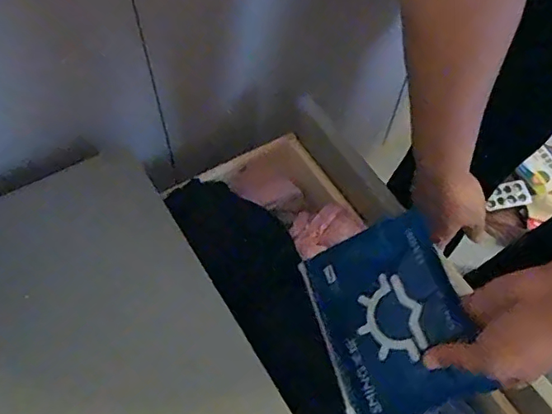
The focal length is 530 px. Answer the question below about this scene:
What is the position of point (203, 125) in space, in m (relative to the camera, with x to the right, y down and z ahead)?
(-0.088, -0.099, 0.645)

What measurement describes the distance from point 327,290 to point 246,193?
8.32 inches

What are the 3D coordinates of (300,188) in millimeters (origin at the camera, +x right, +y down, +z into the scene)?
(31, -23, 663)

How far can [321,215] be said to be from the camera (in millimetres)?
573

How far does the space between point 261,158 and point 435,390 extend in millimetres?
334

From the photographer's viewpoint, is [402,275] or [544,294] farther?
[402,275]

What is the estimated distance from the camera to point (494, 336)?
0.375 meters

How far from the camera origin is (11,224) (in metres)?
0.506

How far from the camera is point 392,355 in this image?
1.401ft

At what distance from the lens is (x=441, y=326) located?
410 mm

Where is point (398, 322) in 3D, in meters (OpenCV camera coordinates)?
(0.100, 0.094, 0.428)

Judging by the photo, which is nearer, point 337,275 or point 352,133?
point 337,275

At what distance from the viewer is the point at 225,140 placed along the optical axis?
0.687 meters

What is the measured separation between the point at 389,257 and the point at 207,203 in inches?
9.52

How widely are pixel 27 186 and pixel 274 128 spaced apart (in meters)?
0.328

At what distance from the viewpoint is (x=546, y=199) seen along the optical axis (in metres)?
1.051

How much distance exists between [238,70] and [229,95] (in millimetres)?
34

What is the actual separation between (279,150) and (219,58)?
0.129 meters

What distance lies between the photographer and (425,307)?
1.382ft

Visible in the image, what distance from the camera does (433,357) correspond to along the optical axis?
40.5 cm

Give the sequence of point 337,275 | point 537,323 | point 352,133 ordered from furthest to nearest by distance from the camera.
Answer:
point 352,133, point 337,275, point 537,323

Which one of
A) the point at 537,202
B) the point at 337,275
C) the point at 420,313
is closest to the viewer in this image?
the point at 420,313

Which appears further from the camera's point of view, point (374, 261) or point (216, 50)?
point (216, 50)
